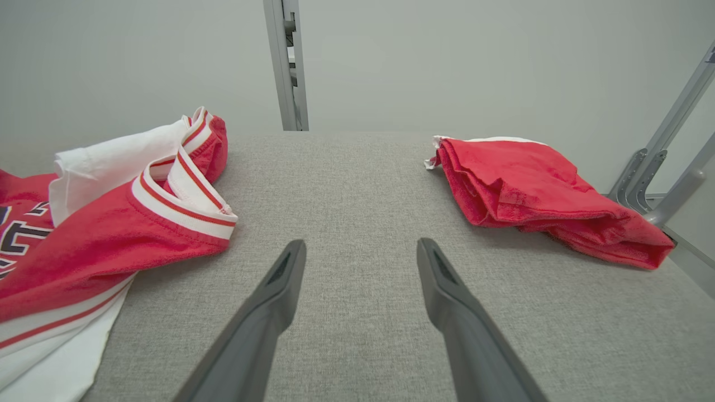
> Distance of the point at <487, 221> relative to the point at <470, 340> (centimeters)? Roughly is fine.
Around 16 cm.
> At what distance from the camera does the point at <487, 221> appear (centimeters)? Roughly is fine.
The depth is 21 cm.
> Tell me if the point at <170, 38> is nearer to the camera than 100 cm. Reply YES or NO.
YES
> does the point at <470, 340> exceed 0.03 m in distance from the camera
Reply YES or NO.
YES
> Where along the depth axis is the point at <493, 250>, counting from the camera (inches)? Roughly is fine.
8 in or so.
